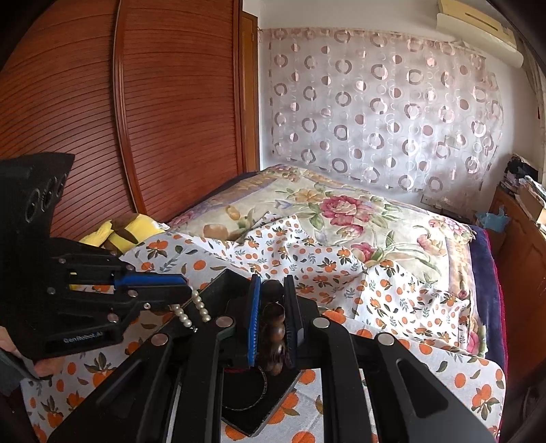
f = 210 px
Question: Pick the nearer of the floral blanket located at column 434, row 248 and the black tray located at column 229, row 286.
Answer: the black tray

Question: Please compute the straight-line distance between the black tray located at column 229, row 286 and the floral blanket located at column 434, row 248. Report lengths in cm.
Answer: 90.6 cm

